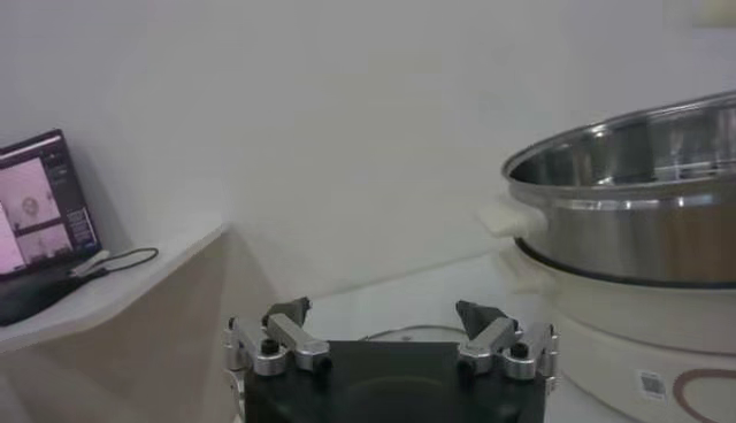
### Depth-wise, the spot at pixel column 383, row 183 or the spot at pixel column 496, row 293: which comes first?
The spot at pixel column 496, row 293.

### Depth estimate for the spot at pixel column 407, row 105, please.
670mm.

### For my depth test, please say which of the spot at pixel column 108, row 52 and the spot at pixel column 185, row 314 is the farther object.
The spot at pixel column 185, row 314.

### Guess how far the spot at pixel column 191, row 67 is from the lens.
673mm.

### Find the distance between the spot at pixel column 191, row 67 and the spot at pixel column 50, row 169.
336mm.

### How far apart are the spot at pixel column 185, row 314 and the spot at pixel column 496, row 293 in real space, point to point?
637mm.

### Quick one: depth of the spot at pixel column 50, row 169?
705mm.

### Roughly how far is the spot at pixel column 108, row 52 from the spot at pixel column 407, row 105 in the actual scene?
546mm.

